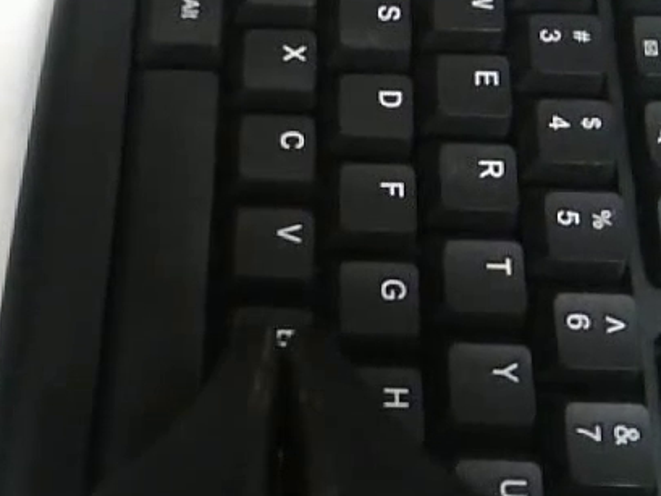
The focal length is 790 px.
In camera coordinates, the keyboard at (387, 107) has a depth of 6.0 in.
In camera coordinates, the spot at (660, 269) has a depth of 5.9 in.
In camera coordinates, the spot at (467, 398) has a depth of 5.5 in.
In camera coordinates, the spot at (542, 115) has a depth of 6.1 in.
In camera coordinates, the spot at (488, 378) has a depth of 5.5 in.
